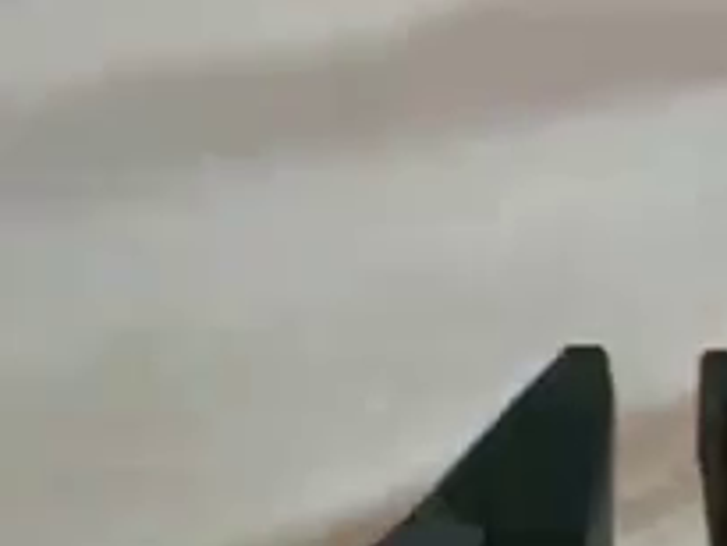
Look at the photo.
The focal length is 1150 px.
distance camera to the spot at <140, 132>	232 millimetres
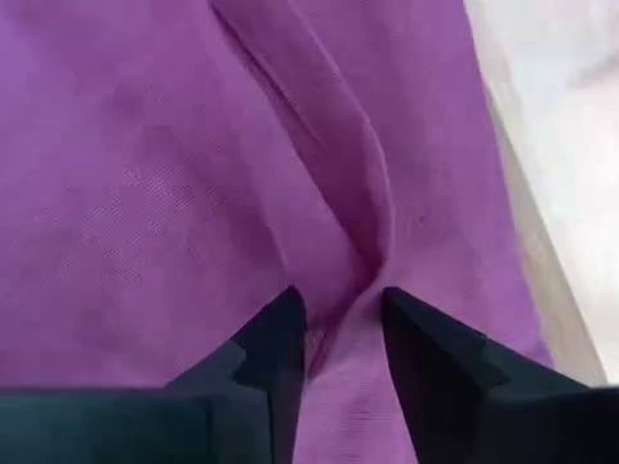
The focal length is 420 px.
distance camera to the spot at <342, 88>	96 millimetres
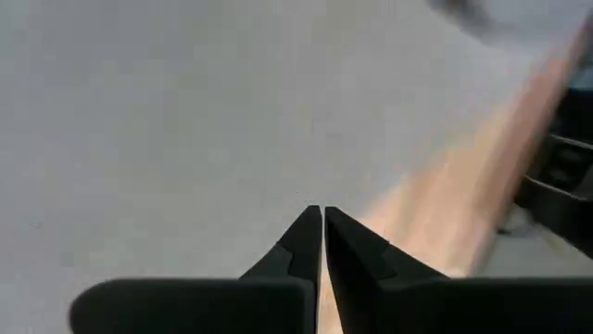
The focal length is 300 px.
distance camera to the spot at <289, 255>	67 millimetres
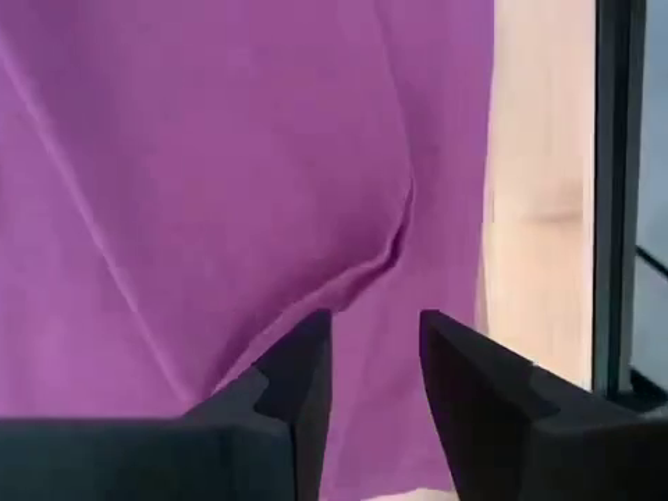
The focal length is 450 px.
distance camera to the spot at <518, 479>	61 millimetres
